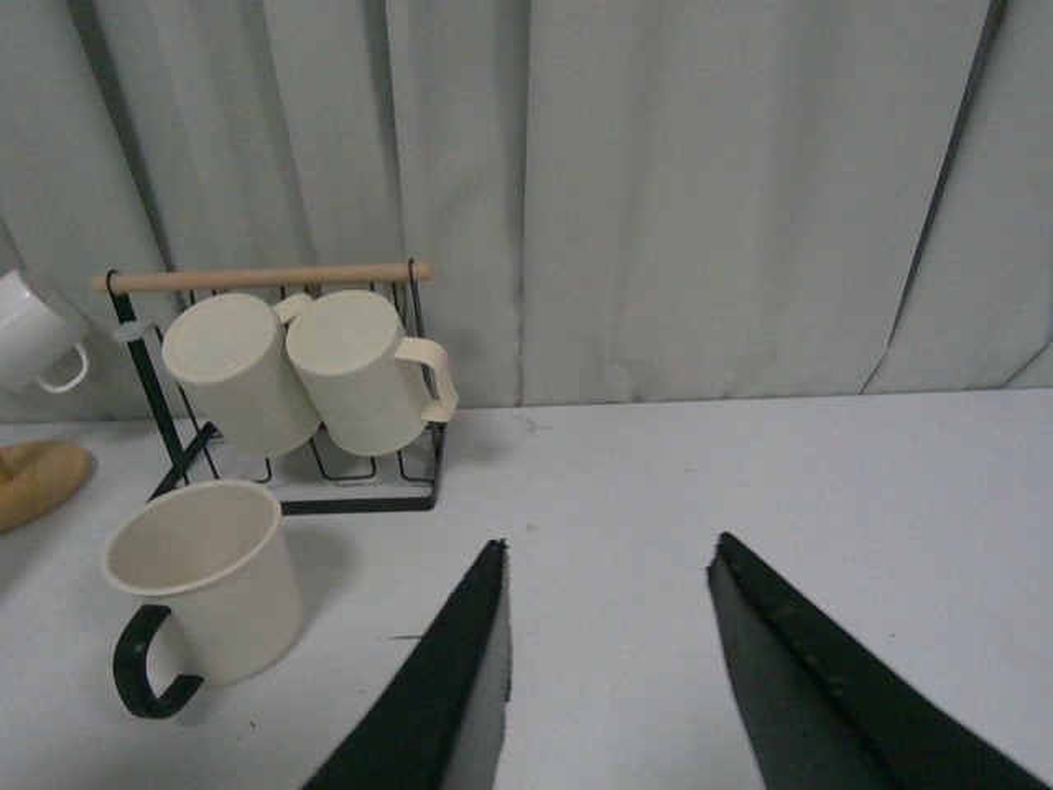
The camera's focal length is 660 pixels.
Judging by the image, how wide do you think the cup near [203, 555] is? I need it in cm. 8.2
